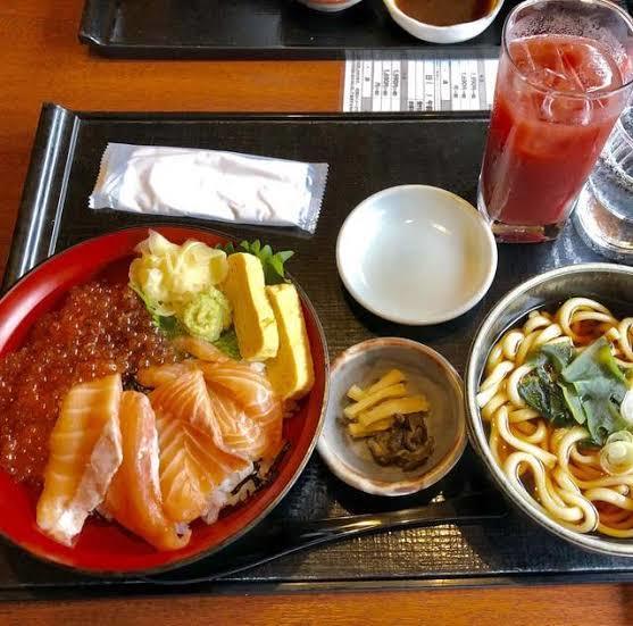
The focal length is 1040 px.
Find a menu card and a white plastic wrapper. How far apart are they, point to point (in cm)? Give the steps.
Menu card: at (418, 81), depth ≈ 73.2 cm
White plastic wrapper: at (209, 186), depth ≈ 66.2 cm
Gap in the image plane ≈ 16.2 cm
Depth gap = 73.2 − 66.2 = 7.0 cm
Straight-line distance = √(gap in the image plane² + depth gap²) = √(16.2² + 7.0²) = 17.6 cm
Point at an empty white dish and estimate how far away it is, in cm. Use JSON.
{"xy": [416, 255], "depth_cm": 64.3}
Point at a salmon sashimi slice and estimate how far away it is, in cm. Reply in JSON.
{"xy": [81, 458], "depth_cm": 52.6}
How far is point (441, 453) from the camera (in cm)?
55.9
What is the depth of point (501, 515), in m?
0.552
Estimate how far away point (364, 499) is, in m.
0.565
